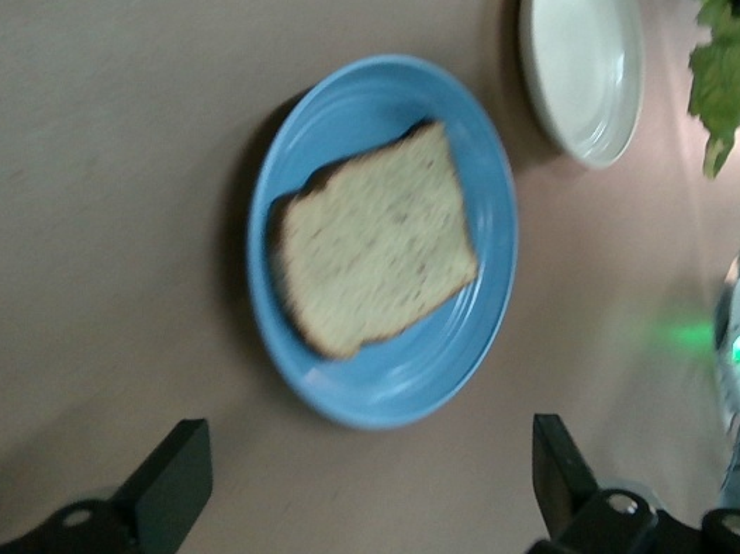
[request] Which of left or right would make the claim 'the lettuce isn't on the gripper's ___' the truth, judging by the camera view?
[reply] Left.
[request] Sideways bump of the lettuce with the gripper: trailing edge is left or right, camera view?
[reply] Left.
